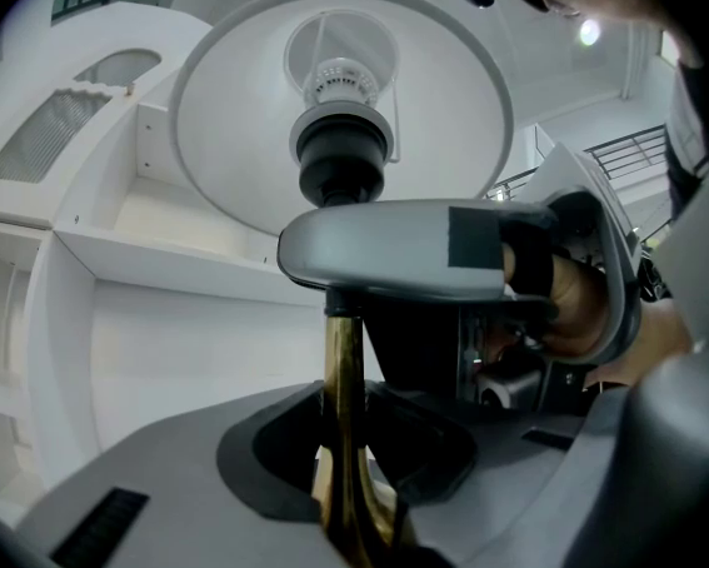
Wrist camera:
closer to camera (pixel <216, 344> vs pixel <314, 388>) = pixel <314, 388>
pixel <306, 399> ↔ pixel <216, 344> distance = 468 mm
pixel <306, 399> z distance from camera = 83 mm
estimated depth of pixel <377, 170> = 113 mm
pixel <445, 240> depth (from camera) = 46 mm
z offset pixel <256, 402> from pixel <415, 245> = 21 mm
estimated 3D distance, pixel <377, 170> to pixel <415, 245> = 92 mm
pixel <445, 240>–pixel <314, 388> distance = 96 mm
